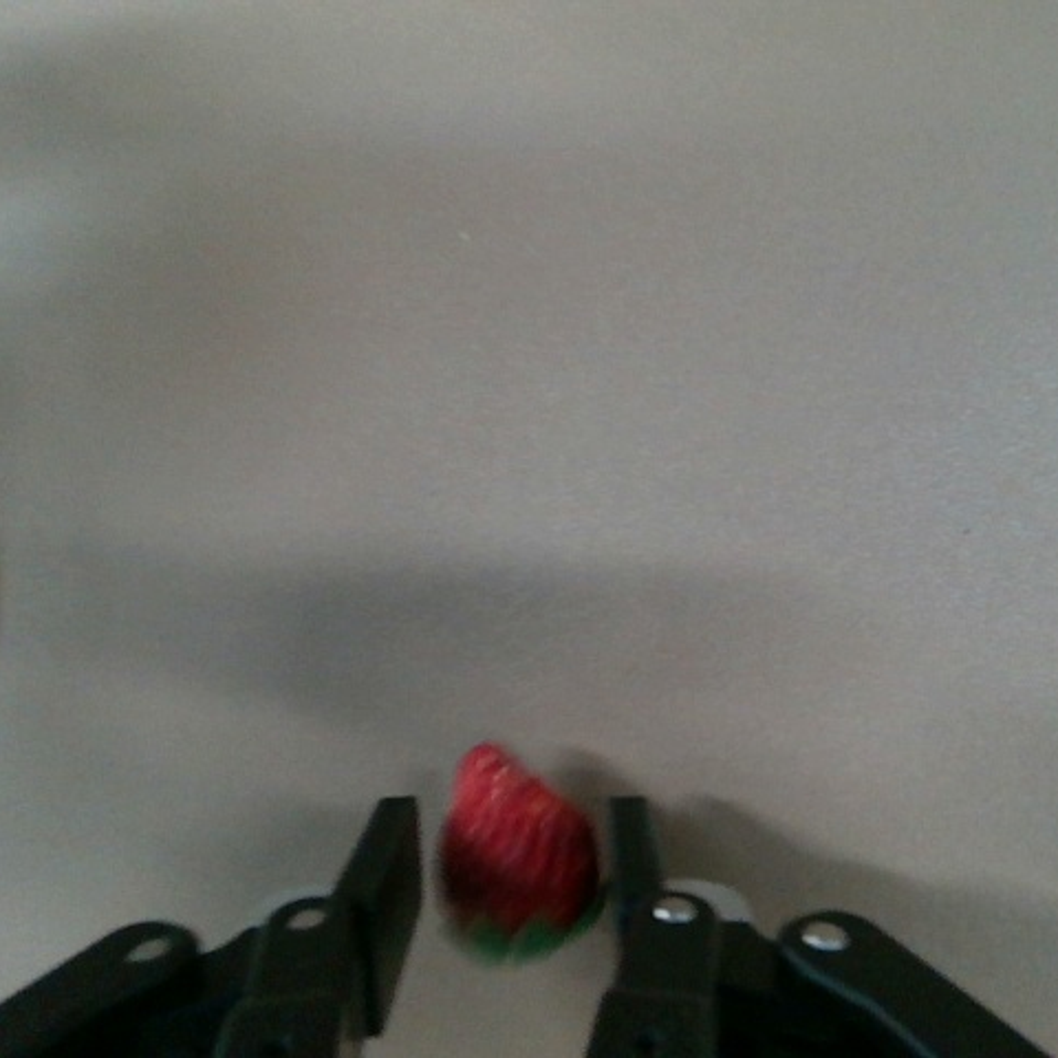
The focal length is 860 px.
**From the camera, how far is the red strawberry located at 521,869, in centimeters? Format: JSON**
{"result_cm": 13.8}

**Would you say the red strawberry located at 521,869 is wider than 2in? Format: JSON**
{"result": false}

